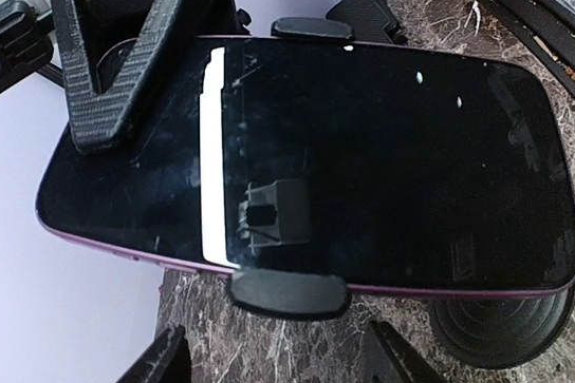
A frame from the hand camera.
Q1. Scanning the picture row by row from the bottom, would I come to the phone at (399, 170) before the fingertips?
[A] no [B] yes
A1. A

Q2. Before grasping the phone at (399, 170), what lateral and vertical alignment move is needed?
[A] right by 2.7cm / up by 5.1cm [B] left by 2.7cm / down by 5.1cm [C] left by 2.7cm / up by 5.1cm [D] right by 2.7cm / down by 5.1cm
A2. A

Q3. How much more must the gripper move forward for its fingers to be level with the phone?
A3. 0.8cm

